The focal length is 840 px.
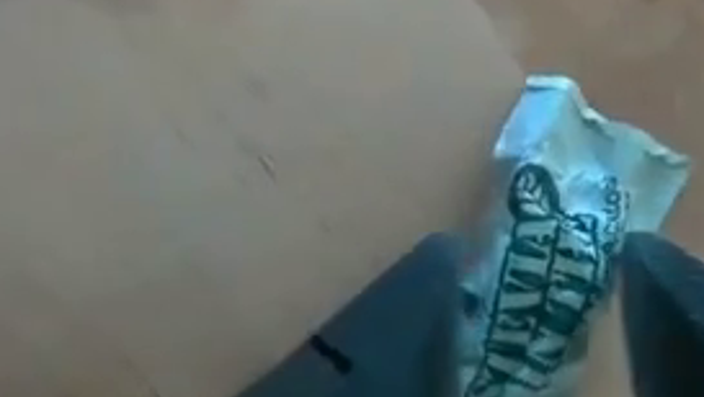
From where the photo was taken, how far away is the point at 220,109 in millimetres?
117

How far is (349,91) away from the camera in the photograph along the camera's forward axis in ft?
0.384

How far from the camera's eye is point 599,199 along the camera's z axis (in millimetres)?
105

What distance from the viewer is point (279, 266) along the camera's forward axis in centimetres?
11.6

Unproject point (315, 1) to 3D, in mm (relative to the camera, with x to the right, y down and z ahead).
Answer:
(-5, -28, 118)

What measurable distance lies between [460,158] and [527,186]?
15 mm

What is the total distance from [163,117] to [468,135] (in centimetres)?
4.1

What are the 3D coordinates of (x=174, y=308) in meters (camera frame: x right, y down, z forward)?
(-0.023, 0.014, 0.116)

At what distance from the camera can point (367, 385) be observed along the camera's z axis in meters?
0.069

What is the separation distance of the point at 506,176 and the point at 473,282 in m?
0.014

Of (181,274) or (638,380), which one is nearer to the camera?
(638,380)

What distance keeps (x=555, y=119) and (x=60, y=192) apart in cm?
6.6

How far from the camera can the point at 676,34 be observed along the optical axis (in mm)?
116

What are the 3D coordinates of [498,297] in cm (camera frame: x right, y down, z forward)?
(1.9, 1.2, 10.5)

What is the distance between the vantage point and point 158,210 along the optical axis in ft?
0.384

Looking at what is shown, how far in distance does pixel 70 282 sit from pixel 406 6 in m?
0.058

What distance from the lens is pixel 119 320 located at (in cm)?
11.6

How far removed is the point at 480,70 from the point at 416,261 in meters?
0.033

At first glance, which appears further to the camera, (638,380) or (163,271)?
(163,271)

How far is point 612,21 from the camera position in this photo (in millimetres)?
117
